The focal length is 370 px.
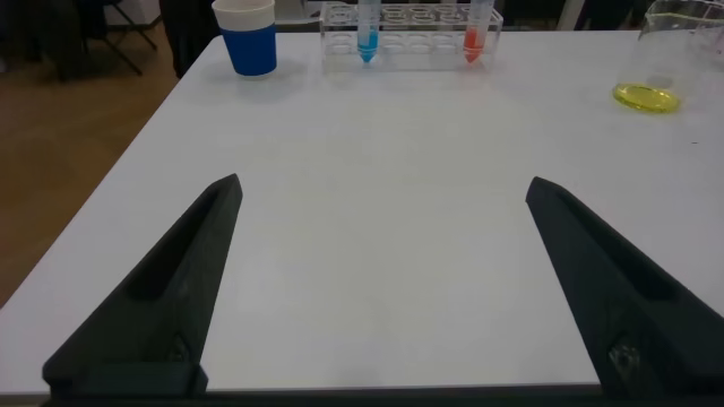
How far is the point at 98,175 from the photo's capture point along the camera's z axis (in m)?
1.491

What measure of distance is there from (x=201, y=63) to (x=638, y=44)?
56.3 centimetres

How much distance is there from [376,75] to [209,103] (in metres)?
0.223

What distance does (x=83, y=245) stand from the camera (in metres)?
0.290

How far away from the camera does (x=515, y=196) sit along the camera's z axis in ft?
1.080

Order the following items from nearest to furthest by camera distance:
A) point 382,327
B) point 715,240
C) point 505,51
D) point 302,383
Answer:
1. point 302,383
2. point 382,327
3. point 715,240
4. point 505,51

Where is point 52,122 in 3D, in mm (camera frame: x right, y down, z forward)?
(-1493, -392, 1782)

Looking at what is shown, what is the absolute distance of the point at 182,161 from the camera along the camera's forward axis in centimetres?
37.0

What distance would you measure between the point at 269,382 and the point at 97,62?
2.796m

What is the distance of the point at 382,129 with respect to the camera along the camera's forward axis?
0.408m

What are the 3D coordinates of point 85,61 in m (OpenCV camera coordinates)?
(-1.603, -0.835, 2.146)

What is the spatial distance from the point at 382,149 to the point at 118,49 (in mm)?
2552

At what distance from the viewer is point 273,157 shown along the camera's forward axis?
1.221ft

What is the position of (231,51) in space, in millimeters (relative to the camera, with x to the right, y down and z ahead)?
(-162, -197, 475)

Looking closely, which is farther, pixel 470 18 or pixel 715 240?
pixel 470 18

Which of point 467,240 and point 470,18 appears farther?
point 470,18

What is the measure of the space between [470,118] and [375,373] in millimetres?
314

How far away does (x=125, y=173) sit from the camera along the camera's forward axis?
0.355 metres

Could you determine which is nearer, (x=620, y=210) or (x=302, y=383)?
(x=302, y=383)

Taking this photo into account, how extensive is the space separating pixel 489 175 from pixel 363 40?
0.867 feet

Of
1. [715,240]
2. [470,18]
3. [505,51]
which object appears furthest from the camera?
[505,51]

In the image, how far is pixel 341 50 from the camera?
0.545 m

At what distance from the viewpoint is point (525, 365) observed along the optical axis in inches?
8.66
